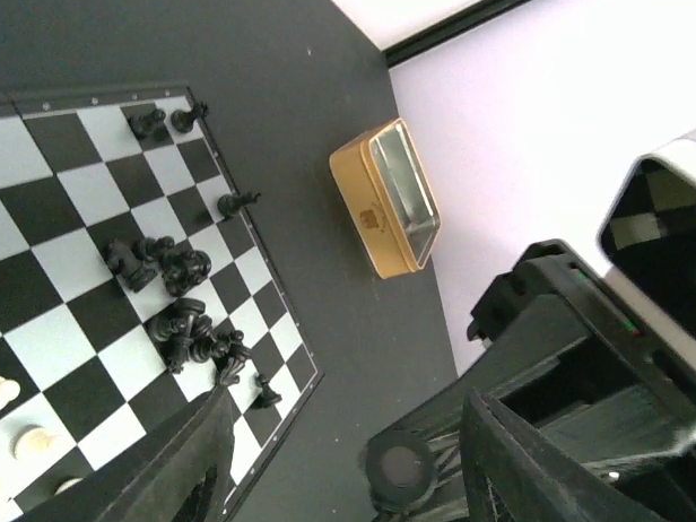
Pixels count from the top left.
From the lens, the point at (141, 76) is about 33 cm away.
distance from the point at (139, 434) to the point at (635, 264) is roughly 25 cm
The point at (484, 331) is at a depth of 19 cm.
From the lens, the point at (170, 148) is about 31 cm away.
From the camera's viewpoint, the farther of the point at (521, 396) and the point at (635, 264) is the point at (521, 396).
